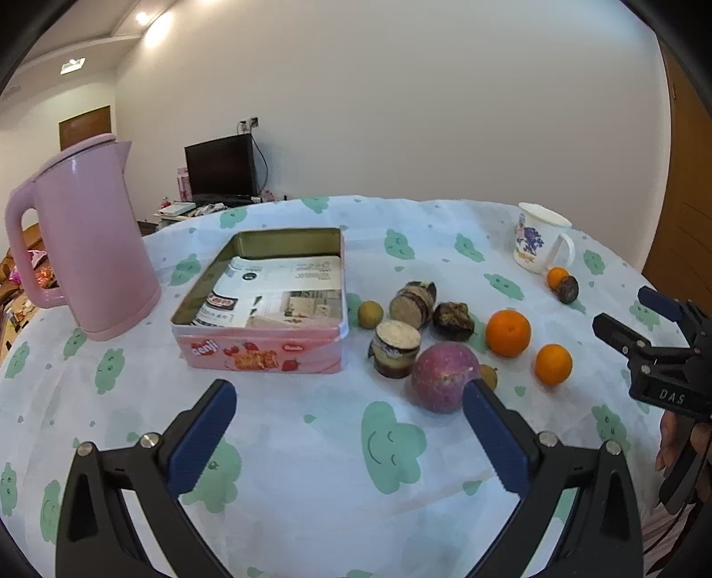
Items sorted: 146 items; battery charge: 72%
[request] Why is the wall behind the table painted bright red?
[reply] The wall behind the table is not bright red; it is a pale, off-white colour.
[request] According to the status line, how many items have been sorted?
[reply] 146 items
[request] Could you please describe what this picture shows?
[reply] The picture shows a table covered with a patterned cloth, holding a pink pitcher, an open tin containing folded newspaper, a white mug, and assorted fruits and vegetables, with dark gripper jaws in the foreground.
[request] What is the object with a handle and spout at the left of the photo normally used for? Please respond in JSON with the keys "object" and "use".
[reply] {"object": "pitcher", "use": "holding and pouring liquids"}
[request] How far is the table at 311,445 from me, looking through this camera? Use meters. Roughly is fine. Just the number.
[reply] 0.17
